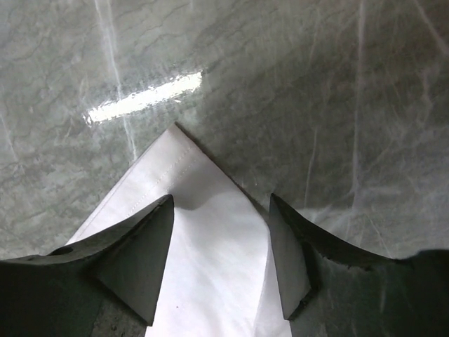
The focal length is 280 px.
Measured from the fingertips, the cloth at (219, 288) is 7.1cm away.
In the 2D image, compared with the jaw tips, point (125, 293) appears lower.
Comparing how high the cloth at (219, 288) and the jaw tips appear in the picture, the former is lower.
